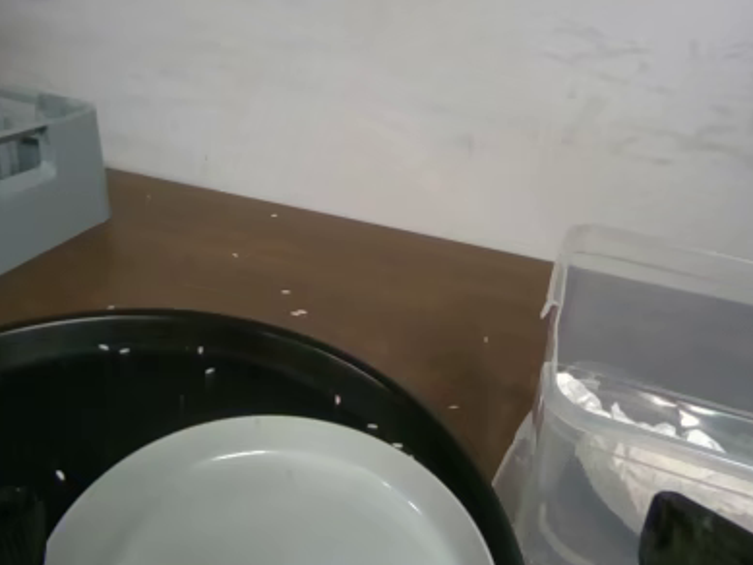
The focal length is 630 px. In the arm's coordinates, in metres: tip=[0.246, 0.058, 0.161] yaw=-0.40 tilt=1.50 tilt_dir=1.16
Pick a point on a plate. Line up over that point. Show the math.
Plate: at (270, 531)
Where the gripper would land: below the image
Offset right in the image ≈ -0.017 m
Offset up in the image ≈ 0.135 m
Image right, in the arm's axes = (cos(yaw), sin(yaw)) = (cos(-0.40), sin(-0.40)) = (0.921, -0.389)
Image up, in the arm's axes = (-sin(yaw), cos(yaw)) = (0.389, 0.921)
Move = offset right × image right + offset up × image up = -0.017 × (0.921, -0.389) + 0.135 × (0.389, 0.921) = (0.037, 0.131) m
New position = tip + move = (0.246, 0.058) + (0.037, 0.131) = (0.283, 0.189) m
Length of the move = √(0.037² + 0.131²) = 0.136 m
Lined up to begin with (within 0.02 m)? 0.136 ≥ 0.02, so no
